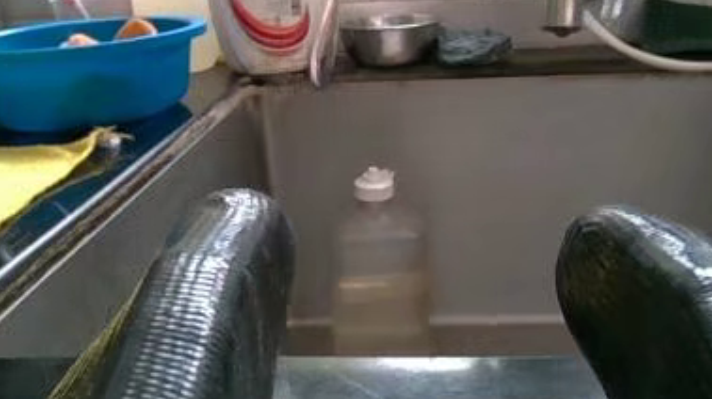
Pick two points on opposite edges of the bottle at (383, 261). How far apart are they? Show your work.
Physical span ≈ 6.8 cm
Edges: (338, 261), (426, 261)
Apparent span = 426 - 338 = 88 px
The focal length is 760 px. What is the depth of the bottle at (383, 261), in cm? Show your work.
Depth = focal length × physical span / apparent span = 760 × 6.8 / 88 = 58.7 cm
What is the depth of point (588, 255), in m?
0.096
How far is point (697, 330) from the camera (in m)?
0.068
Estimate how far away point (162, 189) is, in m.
0.399
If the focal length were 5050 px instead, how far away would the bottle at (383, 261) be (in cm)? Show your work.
Depth = focal length × physical span / apparent span = 5050 × 6.8 / 88 = 390.2 cm
